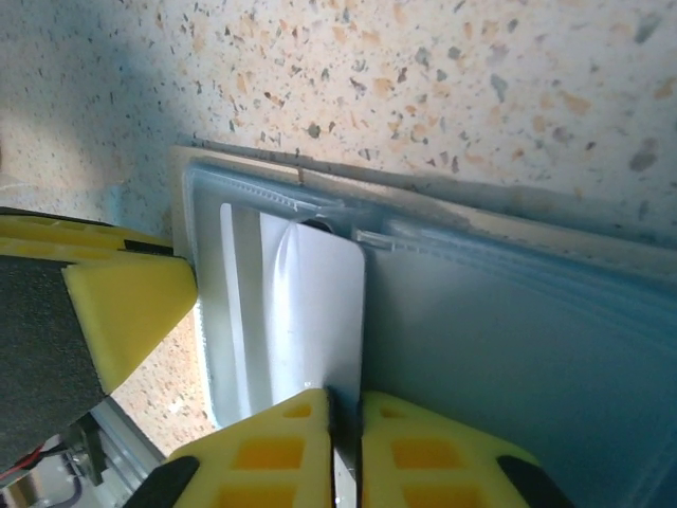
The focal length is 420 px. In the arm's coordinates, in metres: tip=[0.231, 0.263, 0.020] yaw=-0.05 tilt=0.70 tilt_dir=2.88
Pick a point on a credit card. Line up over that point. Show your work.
Credit card: pixel (318, 307)
Where the gripper would land: (381, 383)
Error right in the picture ≈ -0.009 m
Error up in the picture ≈ 0.023 m
Picture right, in the arm's axes = (cos(yaw), sin(yaw)) = (cos(-0.05), sin(-0.05)) = (0.999, -0.050)
Picture up, in the arm's axes = (-sin(yaw), cos(yaw)) = (0.050, 0.999)
Move = error right · picture right + error up · picture up = -0.009 · (0.999, -0.050) + 0.023 · (0.050, 0.999) = (-0.008, 0.023) m
New position = tip + move = (0.231, 0.263) + (-0.008, 0.023) = (0.223, 0.286) m
Distance to move = √((-0.008)² + 0.023²) = 0.024 m
Lined up to begin with (within 0.02 m)? 0.024 ≥ 0.02, so no
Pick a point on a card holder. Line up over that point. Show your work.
Card holder: pixel (508, 350)
Where the gripper would land: (381, 383)
Error right in the picture ≈ 0.031 m
Error up in the picture ≈ 0.024 m
Picture right, in the arm's axes = (cos(yaw), sin(yaw)) = (cos(-0.05), sin(-0.05)) = (0.999, -0.050)
Picture up, in the arm's axes = (-sin(yaw), cos(yaw)) = (0.050, 0.999)
Move = error right · picture right + error up · picture up = 0.031 · (0.999, -0.050) + 0.024 · (0.050, 0.999) = (0.032, 0.022) m
New position = tip + move = (0.231, 0.263) + (0.032, 0.022) = (0.263, 0.285) m
Distance to move = √(0.032² + 0.022²) = 0.039 m
Lined up to begin with (within 0.02 m)? 0.039 ≥ 0.02, so no
